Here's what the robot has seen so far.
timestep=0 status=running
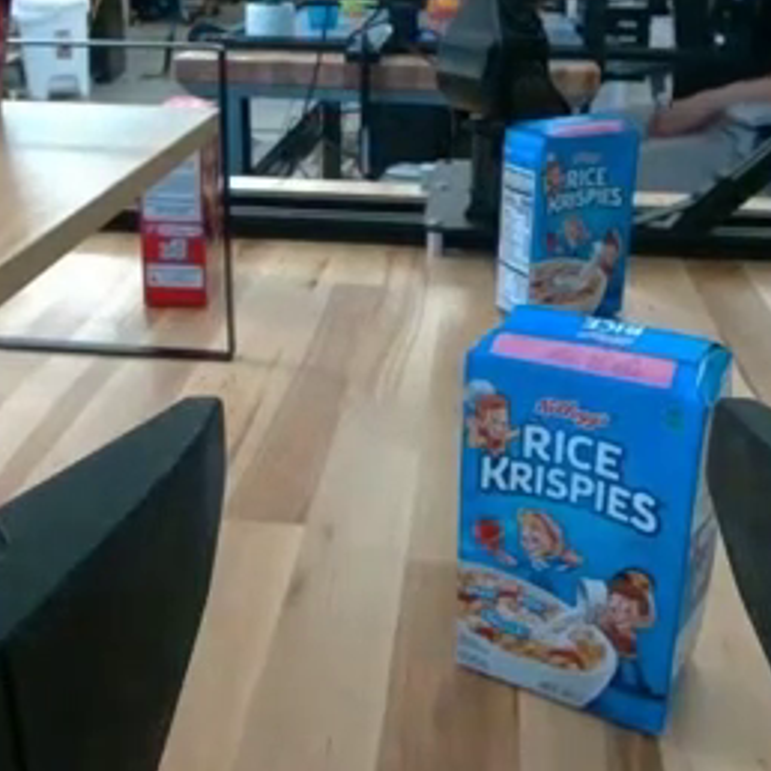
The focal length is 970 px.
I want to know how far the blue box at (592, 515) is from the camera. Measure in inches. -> 11
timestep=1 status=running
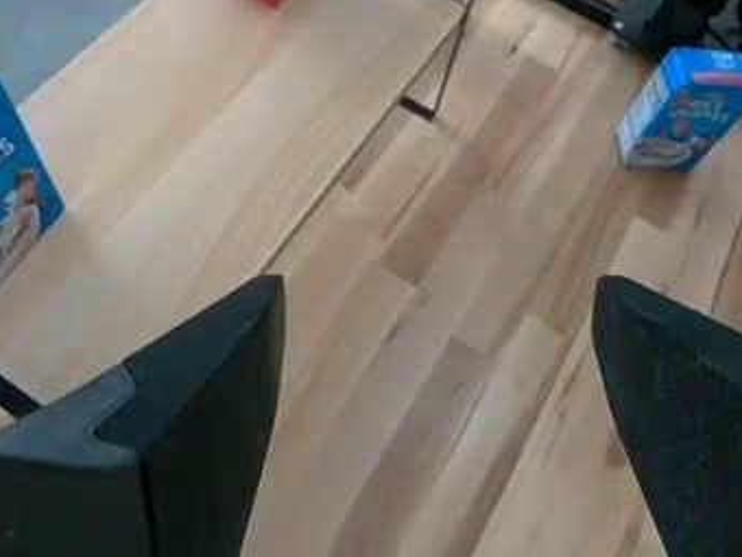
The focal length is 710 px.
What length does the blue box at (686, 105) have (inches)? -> 5
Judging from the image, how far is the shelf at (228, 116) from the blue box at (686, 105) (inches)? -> 15
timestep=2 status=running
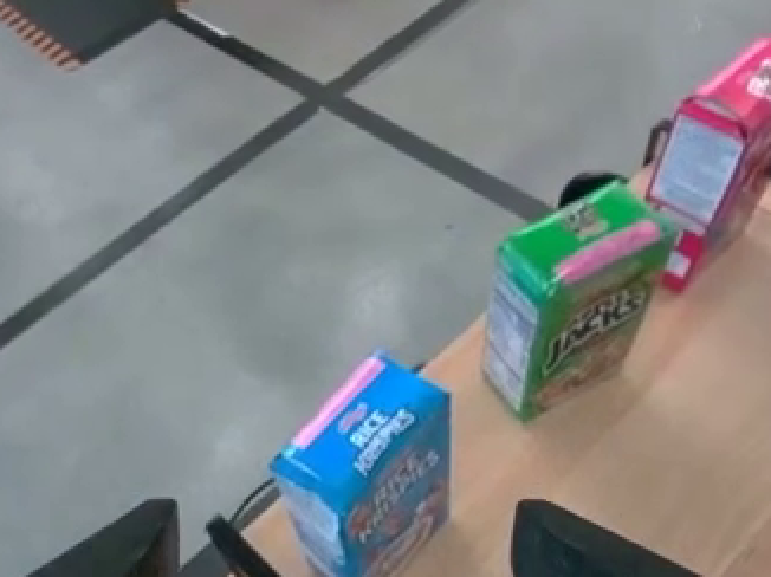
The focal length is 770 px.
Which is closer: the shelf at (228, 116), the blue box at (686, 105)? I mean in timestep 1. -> shelf
